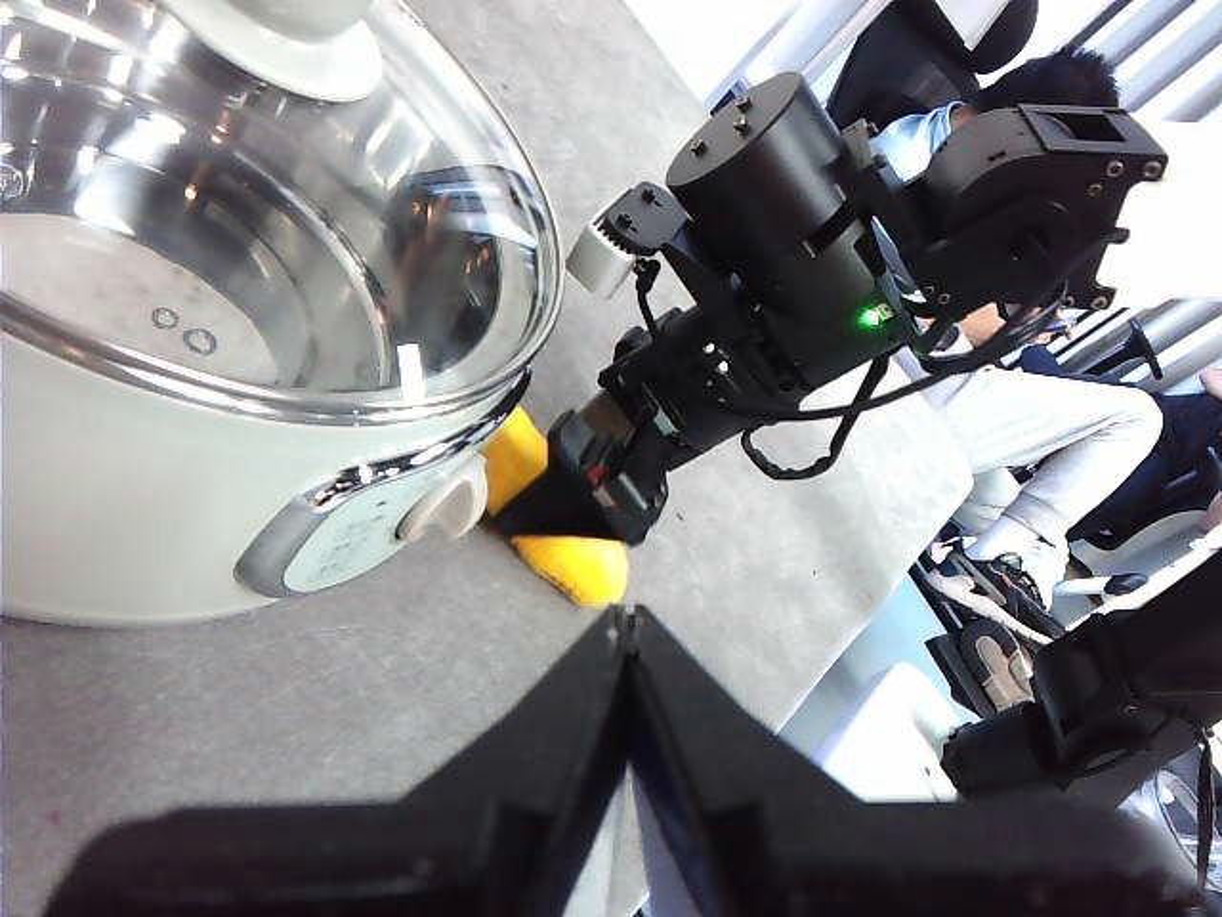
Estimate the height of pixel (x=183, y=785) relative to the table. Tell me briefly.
Its height is 0.0 cm.
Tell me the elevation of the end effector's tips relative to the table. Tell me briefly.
I'd estimate 21.0 cm.
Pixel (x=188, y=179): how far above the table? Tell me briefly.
It's 4.6 cm up.
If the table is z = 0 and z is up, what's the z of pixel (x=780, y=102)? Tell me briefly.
It's 22.7 cm up.
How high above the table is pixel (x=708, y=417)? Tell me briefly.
Its height is 11.5 cm.
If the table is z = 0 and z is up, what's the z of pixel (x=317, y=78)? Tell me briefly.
Its height is 16.9 cm.
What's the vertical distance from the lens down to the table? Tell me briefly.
The camera is at 30.0 cm.
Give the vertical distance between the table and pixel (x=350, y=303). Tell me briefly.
Its height is 4.5 cm.
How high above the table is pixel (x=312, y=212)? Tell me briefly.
It's 5.9 cm up.
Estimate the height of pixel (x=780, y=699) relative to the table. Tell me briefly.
Its height is 0.0 cm.
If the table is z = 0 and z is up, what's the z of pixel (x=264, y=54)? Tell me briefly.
Its height is 16.9 cm.
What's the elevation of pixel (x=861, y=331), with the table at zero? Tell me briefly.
Its height is 19.3 cm.
